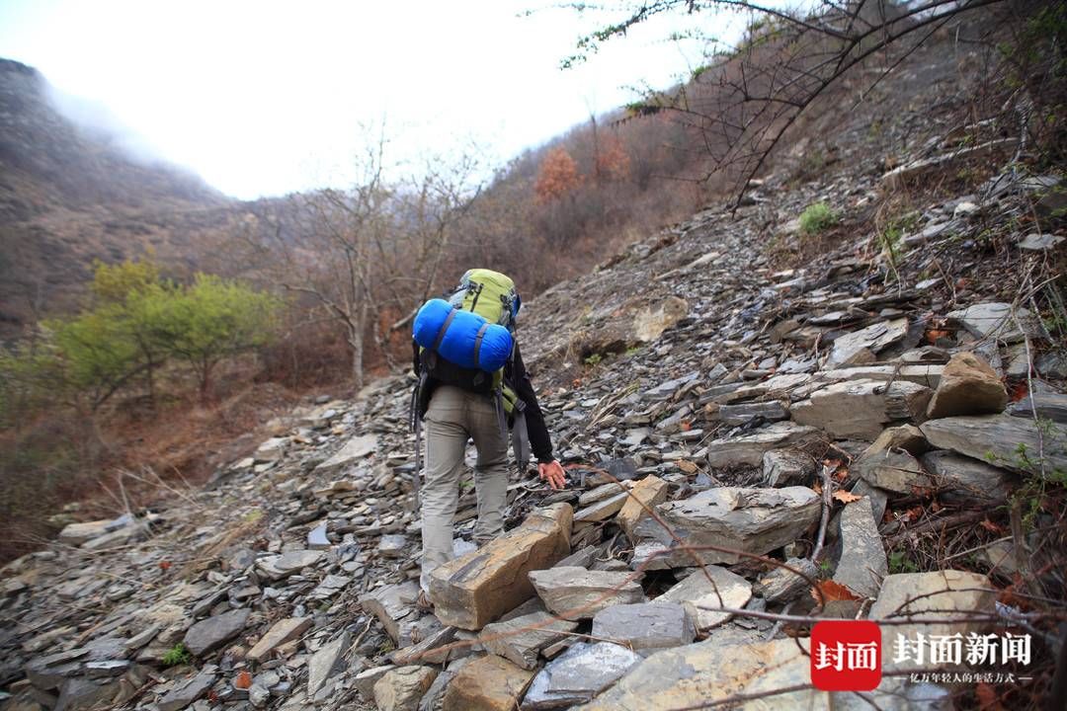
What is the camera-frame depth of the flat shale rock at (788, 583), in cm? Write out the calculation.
Edges: (762, 597), (815, 564)
True size across the view ≈ 22.8 cm
Size in the image = √((815 − 762)² + (597 − 564)²) = 62 px
Focal length ≈ 460 px
Depth = focal length × true size ÷ size in the image = 460 × 22.8 ÷ 62 = 169.2 cm
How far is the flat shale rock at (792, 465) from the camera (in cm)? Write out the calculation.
Edges: (762, 467), (816, 467)
True size across the view ≈ 27.1 cm
Size in the image = 816 − 762 = 54 px
Depth = focal length × true size ÷ size in the image = 460 × 27.1 ÷ 54 = 230.9 cm
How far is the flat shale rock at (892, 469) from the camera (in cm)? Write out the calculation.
Edges: (853, 465), (932, 486)
True size across the view ≈ 34.3 cm
Size in the image = √((932 − 853)² + (486 − 465)²) = 82 px
Depth = focal length × true size ÷ size in the image = 460 × 34.3 ÷ 82 = 192.4 cm
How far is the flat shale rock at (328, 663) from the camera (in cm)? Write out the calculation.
Edges: (349, 632), (307, 695)
True size across the view ≈ 41.1 cm
Size in the image = √((349 − 307)² + (695 − 632)²) = 76 px
Depth = focal length × true size ÷ size in the image = 460 × 41.1 ÷ 76 = 248.8 cm
